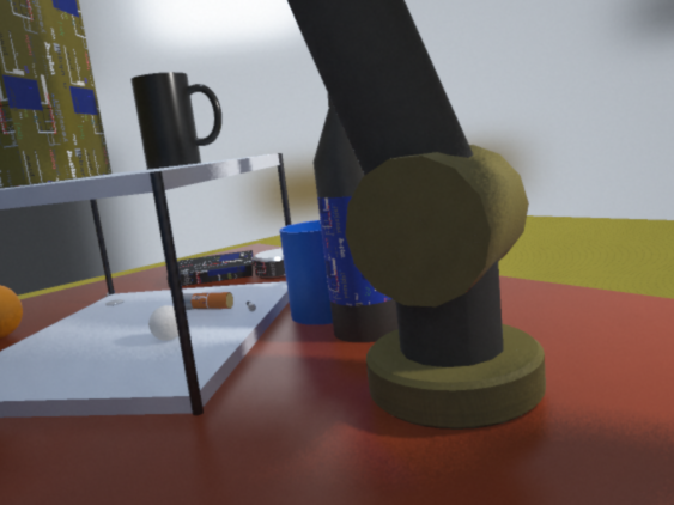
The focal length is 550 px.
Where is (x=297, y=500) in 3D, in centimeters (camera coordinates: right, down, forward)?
(-2.3, 14.6, 32.1)

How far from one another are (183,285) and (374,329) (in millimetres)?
454

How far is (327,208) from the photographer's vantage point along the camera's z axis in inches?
21.37

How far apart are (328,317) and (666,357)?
0.328 m

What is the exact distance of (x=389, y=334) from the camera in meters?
0.474

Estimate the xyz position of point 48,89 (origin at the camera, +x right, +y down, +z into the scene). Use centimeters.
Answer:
(-30.9, -17.5, 57.7)

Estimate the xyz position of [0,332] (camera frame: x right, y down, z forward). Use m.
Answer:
(-0.434, 0.103, 0.696)

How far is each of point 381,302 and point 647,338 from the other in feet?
0.787

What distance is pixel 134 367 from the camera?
51.8cm

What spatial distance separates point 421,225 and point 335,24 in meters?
0.152

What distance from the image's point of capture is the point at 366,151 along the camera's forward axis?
0.390m

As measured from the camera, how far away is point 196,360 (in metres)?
0.518

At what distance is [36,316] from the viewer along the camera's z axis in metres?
0.816

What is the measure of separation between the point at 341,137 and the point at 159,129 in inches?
9.70

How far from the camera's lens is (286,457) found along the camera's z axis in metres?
0.367

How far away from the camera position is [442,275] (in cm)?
36.3

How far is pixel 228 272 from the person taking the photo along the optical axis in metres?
0.908
